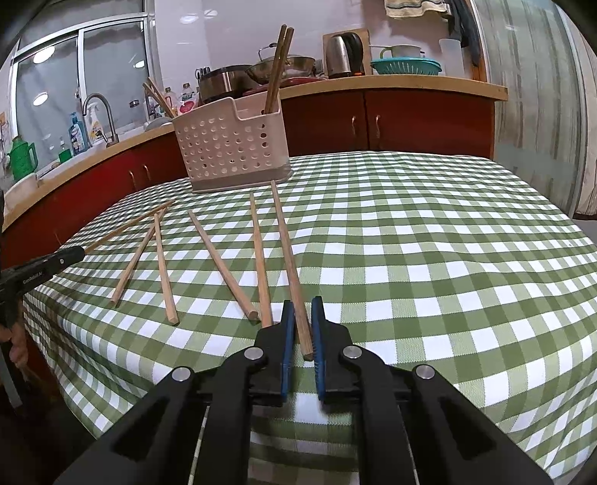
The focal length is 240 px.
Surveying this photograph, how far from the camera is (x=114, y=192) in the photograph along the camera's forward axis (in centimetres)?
64.8

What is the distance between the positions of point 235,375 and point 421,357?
0.270ft

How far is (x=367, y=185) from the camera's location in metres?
0.284

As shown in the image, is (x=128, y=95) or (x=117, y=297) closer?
(x=117, y=297)

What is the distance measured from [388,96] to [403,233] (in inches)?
21.32

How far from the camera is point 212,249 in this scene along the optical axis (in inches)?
7.78

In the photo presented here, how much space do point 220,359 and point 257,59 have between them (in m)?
1.648

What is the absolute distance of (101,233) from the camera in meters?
0.342

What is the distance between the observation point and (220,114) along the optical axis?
11.66 inches

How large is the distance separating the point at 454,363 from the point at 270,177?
1.067ft

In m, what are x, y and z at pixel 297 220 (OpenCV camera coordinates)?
(-0.001, -0.022, 0.232)

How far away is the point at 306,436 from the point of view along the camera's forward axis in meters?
0.073

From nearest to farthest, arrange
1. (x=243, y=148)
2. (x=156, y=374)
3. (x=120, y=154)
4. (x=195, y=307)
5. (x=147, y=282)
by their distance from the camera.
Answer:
(x=156, y=374) → (x=195, y=307) → (x=147, y=282) → (x=243, y=148) → (x=120, y=154)

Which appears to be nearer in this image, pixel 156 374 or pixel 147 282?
pixel 156 374

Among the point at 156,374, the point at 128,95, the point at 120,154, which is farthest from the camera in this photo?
the point at 128,95

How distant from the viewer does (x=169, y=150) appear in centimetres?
81.7

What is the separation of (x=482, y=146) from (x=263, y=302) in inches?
26.07

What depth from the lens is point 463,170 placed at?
308mm

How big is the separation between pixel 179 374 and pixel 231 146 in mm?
328

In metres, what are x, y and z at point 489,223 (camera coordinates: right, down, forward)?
(0.185, -0.020, 0.173)

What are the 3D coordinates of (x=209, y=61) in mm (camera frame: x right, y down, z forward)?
(-691, -1405, 1320)

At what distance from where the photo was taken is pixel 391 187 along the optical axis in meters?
0.270
